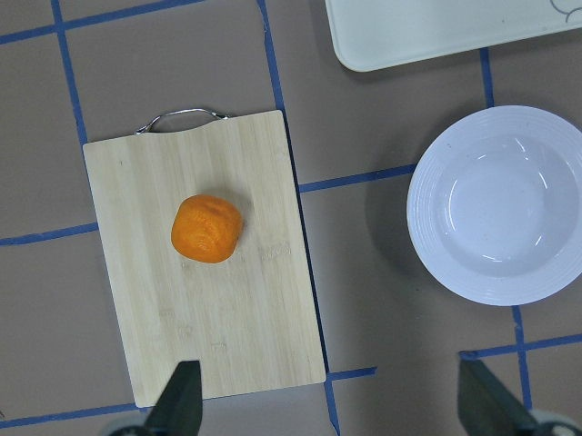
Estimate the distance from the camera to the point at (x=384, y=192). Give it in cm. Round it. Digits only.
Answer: 50
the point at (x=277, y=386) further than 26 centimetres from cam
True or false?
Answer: True.
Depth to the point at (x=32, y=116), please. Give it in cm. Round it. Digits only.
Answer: 51
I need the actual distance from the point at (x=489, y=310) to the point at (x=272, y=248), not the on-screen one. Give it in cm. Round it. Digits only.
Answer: 28
